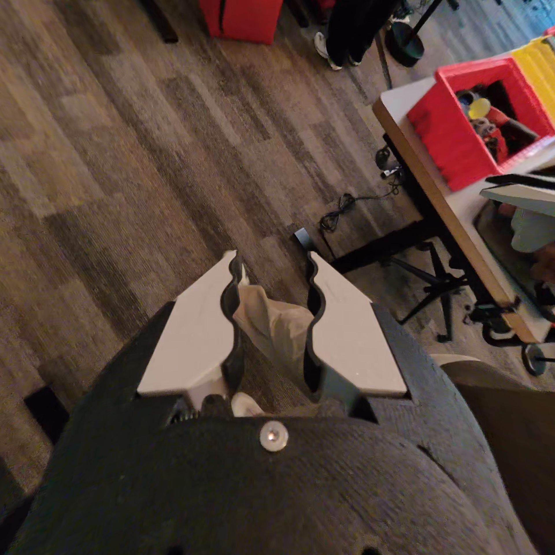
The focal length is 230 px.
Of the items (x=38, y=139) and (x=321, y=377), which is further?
(x=38, y=139)

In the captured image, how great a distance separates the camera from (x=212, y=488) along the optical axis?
4.3 cm

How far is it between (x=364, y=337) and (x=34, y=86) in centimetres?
168.8

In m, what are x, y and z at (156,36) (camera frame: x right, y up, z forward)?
(-0.668, 1.329, 1.286)

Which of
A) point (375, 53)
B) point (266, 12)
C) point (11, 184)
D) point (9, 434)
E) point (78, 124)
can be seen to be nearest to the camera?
point (9, 434)

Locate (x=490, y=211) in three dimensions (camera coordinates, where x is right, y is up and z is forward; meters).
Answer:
(0.578, 0.179, 0.630)

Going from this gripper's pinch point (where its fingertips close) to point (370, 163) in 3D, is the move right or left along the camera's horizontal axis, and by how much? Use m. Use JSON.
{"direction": "right", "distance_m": 0.664}

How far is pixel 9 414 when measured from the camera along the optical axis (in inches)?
30.95

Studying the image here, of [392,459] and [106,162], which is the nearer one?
[392,459]

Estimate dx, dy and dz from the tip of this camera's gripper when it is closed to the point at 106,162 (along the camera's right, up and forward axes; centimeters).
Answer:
(-78.1, 51.2, 91.1)

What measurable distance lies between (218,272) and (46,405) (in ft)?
3.78

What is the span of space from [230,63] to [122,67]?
605 mm

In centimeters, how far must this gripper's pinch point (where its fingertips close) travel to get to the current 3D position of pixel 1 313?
120.7

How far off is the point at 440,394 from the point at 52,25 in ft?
6.44

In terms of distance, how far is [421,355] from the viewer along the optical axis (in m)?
0.07

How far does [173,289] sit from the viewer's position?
104.3cm

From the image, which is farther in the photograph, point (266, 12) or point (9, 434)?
point (266, 12)

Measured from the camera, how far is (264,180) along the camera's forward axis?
1334mm

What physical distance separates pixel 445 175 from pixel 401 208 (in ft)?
3.90

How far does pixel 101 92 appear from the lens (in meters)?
1.12

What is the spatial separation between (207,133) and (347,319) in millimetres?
1485

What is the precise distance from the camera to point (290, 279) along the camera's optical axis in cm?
125.4

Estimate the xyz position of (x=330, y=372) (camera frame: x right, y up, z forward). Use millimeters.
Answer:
(15, -28, 68)

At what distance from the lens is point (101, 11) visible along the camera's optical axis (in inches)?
47.50

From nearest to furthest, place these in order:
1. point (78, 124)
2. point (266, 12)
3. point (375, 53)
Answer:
point (78, 124) < point (266, 12) < point (375, 53)

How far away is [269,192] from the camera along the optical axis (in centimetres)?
132.6

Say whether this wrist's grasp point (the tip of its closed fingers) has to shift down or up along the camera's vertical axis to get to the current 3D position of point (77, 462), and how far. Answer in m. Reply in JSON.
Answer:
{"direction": "down", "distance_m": 0.054}
